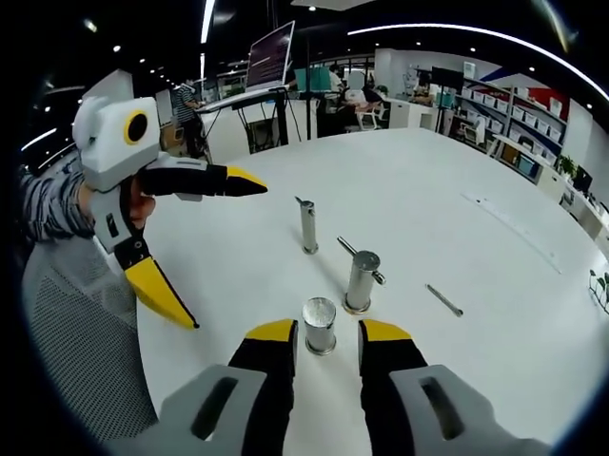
[INFO] the point at 244,136 distance from lens: 167 cm.
[INFO] the point at 306,123 depth from viewpoint: 168 cm.
[INFO] the point at 450,111/the point at 225,131 farther from lens: The point at 450,111.
[INFO] the point at 389,217 camera range: 27 cm.
[INFO] estimated depth of the point at 402,249: 23 cm.
[INFO] the point at 416,108 distance from viewpoint: 255 cm.
[INFO] Euclidean distance the point at 389,217 to the point at 244,136: 183 cm.
